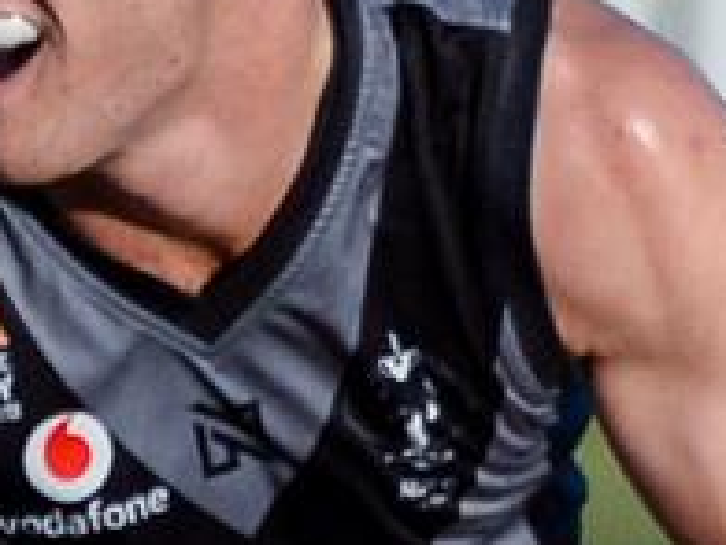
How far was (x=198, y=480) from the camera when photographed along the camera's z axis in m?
11.9

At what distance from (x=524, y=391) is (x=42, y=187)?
51 cm

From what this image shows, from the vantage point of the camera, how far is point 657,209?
11.5 metres

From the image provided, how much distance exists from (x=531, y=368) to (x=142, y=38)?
2.37ft

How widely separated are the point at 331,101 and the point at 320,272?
157 millimetres

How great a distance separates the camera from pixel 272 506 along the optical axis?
1195cm

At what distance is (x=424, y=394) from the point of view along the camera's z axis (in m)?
11.8

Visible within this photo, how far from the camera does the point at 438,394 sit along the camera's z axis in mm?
11832

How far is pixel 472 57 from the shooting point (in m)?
11.8

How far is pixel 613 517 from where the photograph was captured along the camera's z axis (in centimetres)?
2647

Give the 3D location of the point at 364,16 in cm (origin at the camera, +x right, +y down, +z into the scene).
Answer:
(0, -23, 1183)

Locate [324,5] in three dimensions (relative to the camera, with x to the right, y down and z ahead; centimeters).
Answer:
(-4, -24, 1181)

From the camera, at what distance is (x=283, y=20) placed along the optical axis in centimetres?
1166

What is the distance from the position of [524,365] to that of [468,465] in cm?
19

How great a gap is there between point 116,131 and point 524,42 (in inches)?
22.6

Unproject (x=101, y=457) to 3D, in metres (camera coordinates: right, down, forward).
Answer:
(-0.24, 0.17, 11.84)

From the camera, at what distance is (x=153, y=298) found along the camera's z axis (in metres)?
11.8
